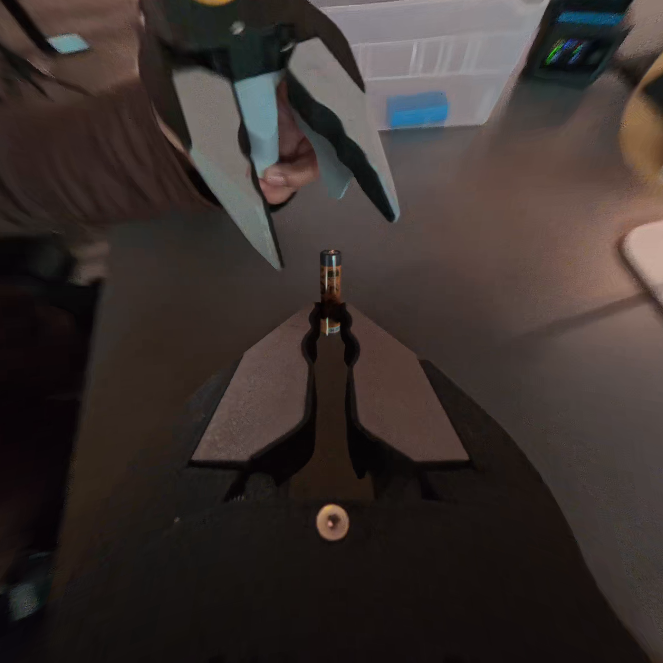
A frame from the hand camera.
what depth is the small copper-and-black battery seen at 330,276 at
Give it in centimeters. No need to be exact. 13 cm
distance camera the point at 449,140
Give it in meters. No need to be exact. 0.30 m
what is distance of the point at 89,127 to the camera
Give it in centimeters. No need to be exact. 24 cm
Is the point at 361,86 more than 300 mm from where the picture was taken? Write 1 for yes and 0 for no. 0
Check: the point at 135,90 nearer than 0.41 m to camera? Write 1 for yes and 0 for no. 1
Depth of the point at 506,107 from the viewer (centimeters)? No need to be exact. 31 cm
